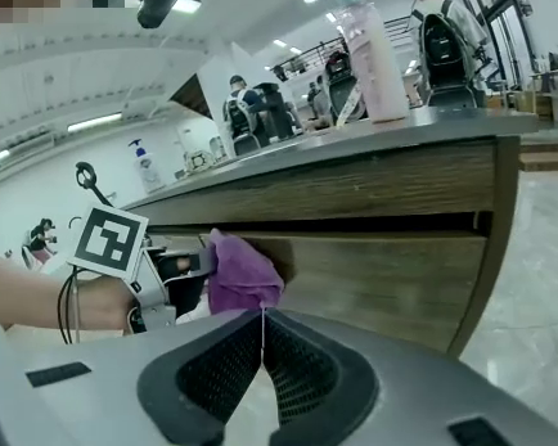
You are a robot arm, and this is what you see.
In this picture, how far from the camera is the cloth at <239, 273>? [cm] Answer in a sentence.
The cloth at <239, 273> sits about 23.5 cm away.

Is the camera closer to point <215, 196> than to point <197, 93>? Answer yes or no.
yes

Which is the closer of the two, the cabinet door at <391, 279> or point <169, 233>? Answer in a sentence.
It's the cabinet door at <391, 279>.

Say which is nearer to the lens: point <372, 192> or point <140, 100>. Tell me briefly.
Point <372, 192>.

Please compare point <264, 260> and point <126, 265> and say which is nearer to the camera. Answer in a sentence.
The nearer one is point <126, 265>.

